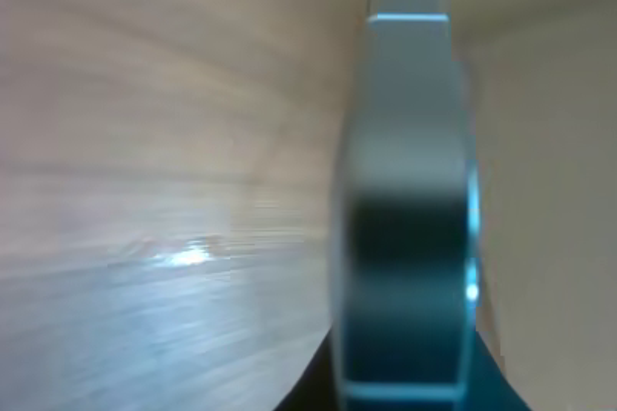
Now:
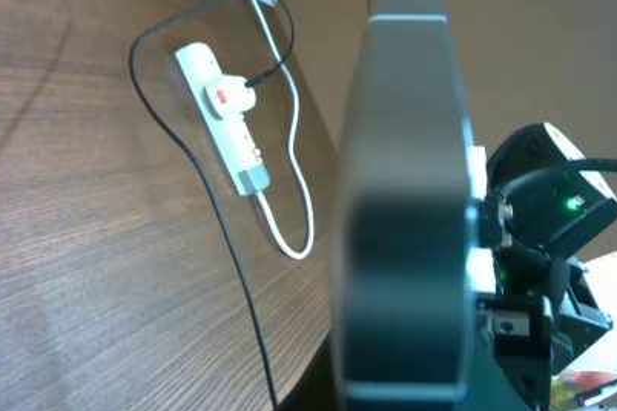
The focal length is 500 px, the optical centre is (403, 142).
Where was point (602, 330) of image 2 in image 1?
out of view
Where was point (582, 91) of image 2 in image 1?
out of view
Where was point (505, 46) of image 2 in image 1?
out of view
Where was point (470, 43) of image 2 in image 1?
out of view
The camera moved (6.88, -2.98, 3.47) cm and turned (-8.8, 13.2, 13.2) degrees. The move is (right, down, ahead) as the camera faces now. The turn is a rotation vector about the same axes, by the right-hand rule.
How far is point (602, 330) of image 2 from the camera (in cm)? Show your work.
Same point in image 1: out of view, so can't triangulate
Depth ≈ 31.7 cm
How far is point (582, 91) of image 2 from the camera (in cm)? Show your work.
Same point in image 1: out of view, so can't triangulate
Depth ≈ 95.4 cm
